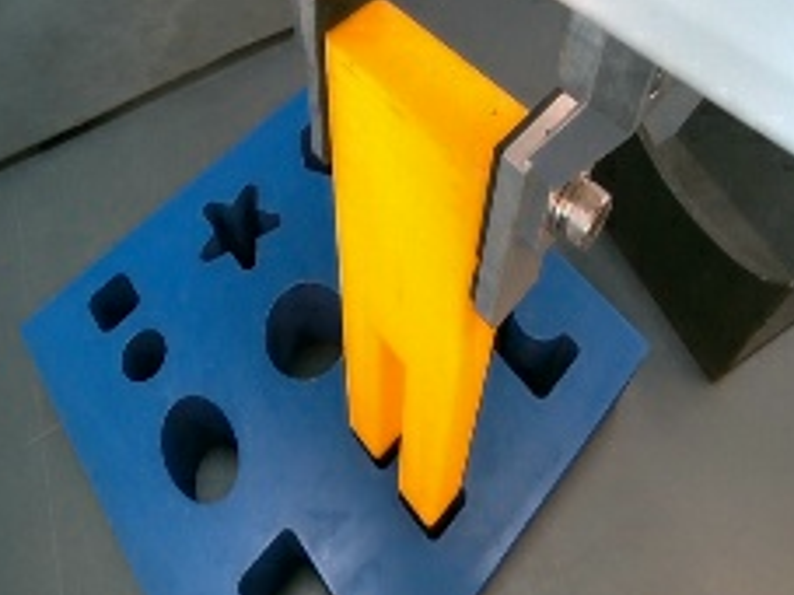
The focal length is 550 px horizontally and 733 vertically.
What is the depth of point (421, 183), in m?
0.129
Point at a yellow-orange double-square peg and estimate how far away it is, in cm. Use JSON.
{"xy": [414, 131], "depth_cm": 12.3}
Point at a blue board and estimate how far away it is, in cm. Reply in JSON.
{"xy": [180, 344], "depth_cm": 27.6}
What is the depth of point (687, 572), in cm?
27.0
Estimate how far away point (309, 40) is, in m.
0.137
